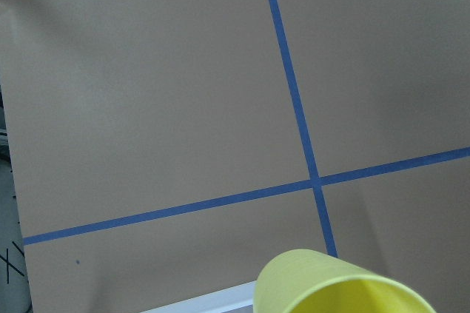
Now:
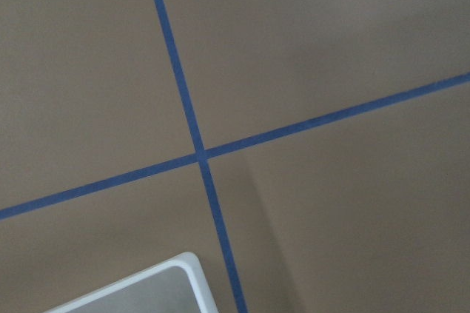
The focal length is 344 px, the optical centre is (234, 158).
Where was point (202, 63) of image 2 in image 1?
[322, 94]
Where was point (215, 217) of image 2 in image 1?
[326, 240]
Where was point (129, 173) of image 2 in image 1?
[249, 192]
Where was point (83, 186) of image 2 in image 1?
[208, 201]
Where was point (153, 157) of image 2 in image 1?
[271, 180]
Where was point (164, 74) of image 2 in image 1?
[285, 103]
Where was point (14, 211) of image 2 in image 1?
[152, 216]
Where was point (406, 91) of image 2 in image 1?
out of view
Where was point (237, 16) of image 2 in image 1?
[360, 48]
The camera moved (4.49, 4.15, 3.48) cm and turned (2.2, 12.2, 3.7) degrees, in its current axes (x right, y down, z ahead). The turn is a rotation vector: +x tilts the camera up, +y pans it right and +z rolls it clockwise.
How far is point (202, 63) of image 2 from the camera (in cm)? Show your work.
In image 1: (322, 94)
Lens distortion: small
Corrected for the turn = (322, 94) rotated by (-2.2, -12.2, -3.7) degrees = (243, 106)
Parallax in y = 106 - 63 = 43 px
Pixels from centre = 106 - 158 = -52 px
Depth = (focal length × move down - pixels from centre × move ahead) / parallax = (344 × 4.15 - (-52) × 3.48) / 43 = (1427.6 - (-180.96)) / 43 = 1608.56 / 43 = 37.4 cm
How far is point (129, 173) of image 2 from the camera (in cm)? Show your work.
In image 1: (249, 192)
Lens distortion: small
Corrected for the turn = (249, 192) rotated by (-2.2, -12.2, -3.7) degrees = (178, 207)
Parallax in x = 178 - 129 = 49 px
Pixels from centre = 178 - 234 = -56 px
Depth = (focal length × move right - pixels from centre × move ahead) / parallax = (344 × 4.49 - (-56) × 3.48) / 49 = (1544.56 - (-194.88)) / 49 = 1739.44 / 49 = 35.5 cm
